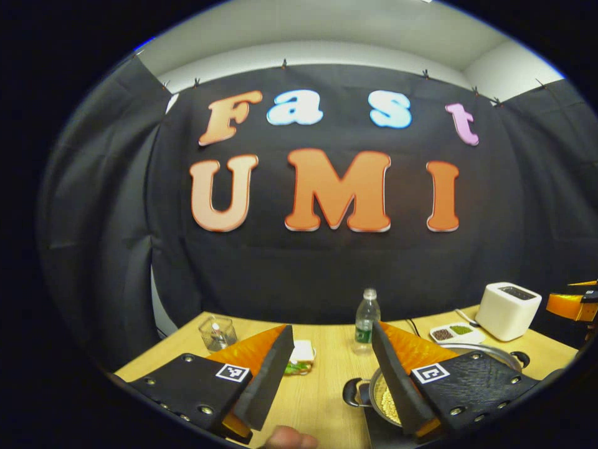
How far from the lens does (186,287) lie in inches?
31.28

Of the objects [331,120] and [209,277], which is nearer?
[331,120]

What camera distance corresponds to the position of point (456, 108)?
1.709 ft

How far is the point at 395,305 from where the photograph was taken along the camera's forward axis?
24.08 inches

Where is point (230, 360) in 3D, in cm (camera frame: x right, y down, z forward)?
(-4.2, 8.3, 8.0)

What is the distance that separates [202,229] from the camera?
0.767 meters

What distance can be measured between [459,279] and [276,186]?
31.66 inches

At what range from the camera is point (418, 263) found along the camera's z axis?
59.2cm

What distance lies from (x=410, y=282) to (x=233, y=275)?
0.671 m

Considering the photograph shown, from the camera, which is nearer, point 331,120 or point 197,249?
point 331,120

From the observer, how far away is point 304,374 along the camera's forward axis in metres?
0.319

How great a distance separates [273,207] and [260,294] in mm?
377

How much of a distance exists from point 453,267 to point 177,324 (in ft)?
4.028

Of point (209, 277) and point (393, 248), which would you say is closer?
point (393, 248)

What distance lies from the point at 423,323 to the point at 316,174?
0.661m

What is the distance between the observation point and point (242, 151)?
27.63 inches

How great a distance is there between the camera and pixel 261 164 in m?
0.690

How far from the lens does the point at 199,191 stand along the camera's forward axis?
0.754m

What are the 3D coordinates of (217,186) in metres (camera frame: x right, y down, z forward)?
(-0.326, -0.170, 0.734)

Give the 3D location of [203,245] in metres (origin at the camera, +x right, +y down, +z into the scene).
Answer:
(-0.407, 0.096, 0.771)

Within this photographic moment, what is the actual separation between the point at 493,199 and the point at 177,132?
145.8 cm
